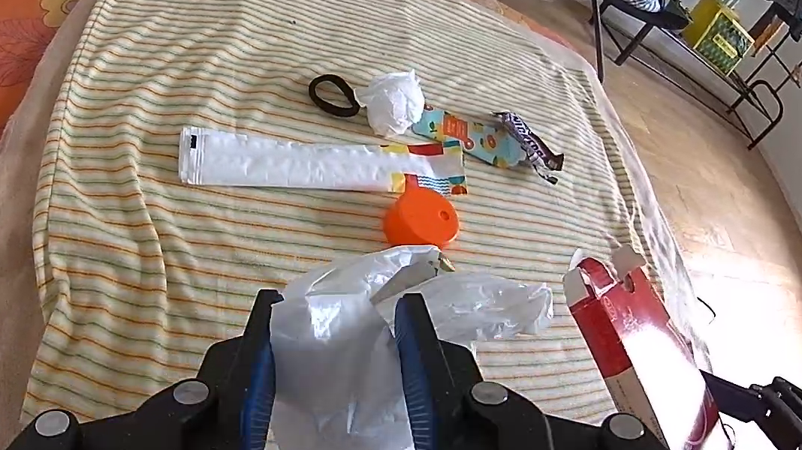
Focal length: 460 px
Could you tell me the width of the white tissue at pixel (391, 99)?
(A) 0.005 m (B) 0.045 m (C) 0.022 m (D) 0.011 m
B
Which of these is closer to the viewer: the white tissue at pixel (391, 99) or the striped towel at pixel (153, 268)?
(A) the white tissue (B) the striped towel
B
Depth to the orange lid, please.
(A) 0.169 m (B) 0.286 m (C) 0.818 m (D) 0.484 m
B
